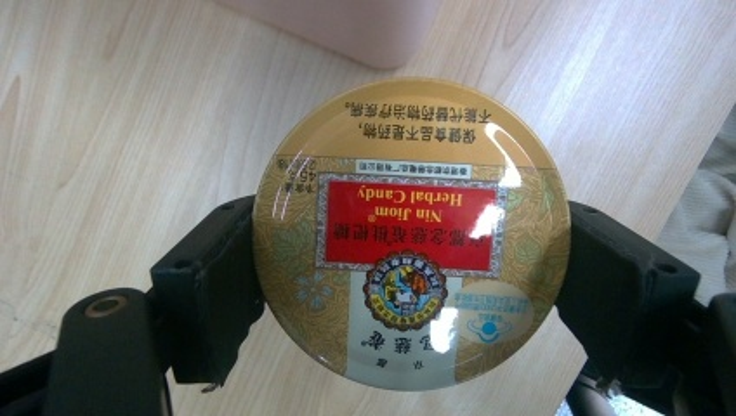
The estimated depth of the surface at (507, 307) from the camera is 83mm.
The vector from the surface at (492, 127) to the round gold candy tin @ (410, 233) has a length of 28mm.
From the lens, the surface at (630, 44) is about 206mm away.
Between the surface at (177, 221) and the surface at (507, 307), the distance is 225mm.
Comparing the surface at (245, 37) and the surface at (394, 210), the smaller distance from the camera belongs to the surface at (394, 210).
